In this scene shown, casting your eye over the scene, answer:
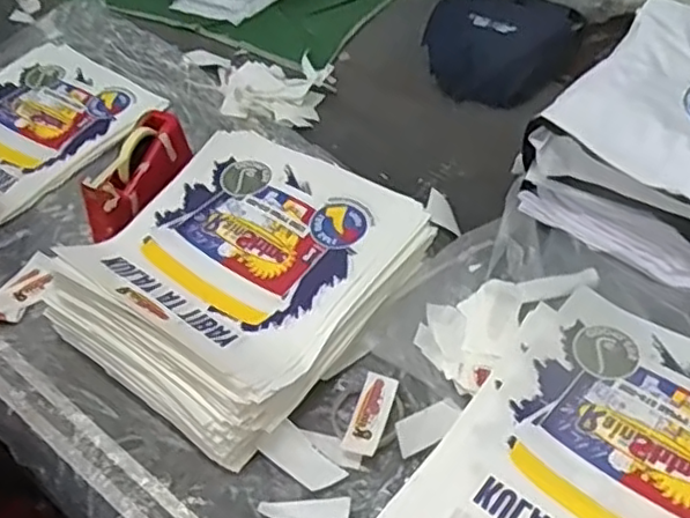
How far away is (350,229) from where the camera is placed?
0.971 m

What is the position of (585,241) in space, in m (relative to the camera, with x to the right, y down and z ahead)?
(0.326, -0.024, 0.990)

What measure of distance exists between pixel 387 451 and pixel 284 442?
117 mm

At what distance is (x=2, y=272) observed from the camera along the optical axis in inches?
44.55

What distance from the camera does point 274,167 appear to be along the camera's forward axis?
1.066 m

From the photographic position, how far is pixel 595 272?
94.6cm

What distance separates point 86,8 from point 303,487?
1115 mm

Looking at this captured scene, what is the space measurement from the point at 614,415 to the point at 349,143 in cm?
59.7

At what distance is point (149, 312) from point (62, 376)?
0.503 ft

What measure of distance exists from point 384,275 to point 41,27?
0.971 m

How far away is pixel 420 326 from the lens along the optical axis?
0.900 meters

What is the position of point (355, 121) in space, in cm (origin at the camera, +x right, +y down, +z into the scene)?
(1.8, -23.3, 123.1)

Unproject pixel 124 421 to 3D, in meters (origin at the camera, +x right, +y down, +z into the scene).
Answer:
(-0.264, 0.194, 0.861)

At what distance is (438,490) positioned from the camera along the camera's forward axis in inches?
29.84

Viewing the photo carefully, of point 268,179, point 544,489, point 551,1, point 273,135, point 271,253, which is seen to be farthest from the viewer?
point 551,1

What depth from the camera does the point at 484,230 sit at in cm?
102.1

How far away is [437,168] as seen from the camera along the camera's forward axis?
3.774 ft

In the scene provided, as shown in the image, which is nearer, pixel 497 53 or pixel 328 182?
pixel 328 182

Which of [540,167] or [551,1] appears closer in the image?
[540,167]

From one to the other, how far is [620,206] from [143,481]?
2.233 ft

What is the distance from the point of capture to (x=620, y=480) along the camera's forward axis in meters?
0.762

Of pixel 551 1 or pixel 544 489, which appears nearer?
pixel 544 489

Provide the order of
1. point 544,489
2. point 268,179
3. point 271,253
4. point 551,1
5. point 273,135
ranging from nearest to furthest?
point 544,489 → point 271,253 → point 268,179 → point 273,135 → point 551,1
